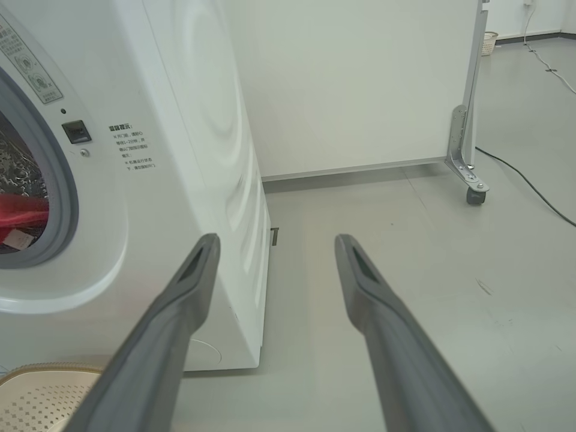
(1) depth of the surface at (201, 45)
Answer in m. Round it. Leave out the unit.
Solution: 0.39
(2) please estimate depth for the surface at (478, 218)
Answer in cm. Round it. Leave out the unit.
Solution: 79
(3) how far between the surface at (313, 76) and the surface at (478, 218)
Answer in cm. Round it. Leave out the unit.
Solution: 57
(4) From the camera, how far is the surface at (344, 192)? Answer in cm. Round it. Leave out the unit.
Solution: 100
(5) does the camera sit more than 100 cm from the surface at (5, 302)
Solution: No.
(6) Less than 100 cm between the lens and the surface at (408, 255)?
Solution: Yes.
